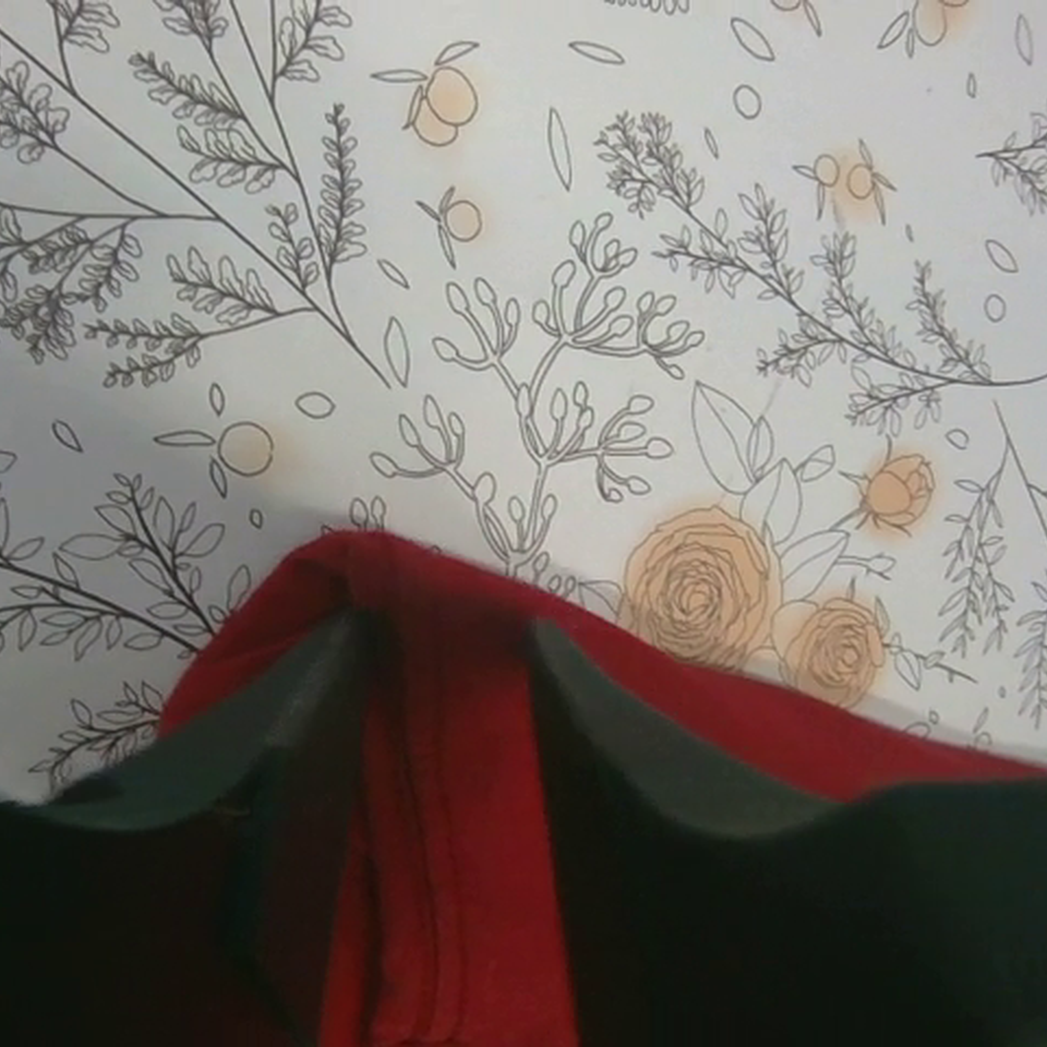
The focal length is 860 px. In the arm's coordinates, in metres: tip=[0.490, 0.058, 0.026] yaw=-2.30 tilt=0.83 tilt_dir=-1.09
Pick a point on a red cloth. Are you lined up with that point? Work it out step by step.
Red cloth: pixel (448, 939)
Where the gripper would land if lowered straight down: (435, 632)
Gap right in the image ≈ 0.002 m
Gap up in the image ≈ -0.058 m
Image right, in the arm's axes = (cos(yaw), sin(yaw)) = (cos(-2.30), sin(-2.30)) = (-0.666, -0.746)
Image up, in the arm's axes = (-sin(yaw), cos(yaw)) = (0.746, -0.666)
Move = gap right · image right + gap up · image up = 0.002 · (-0.666, -0.746) + (-0.058) · (0.746, -0.666) = (-0.045, 0.037) m
Goal = tip + move = (0.490, 0.058) + (-0.045, 0.037) = (0.445, 0.095) m
Length of the move = √((-0.045)² + 0.037²) = 0.058 m
Lined up (within 0.02 m)? 0.058 ≥ 0.02, so no
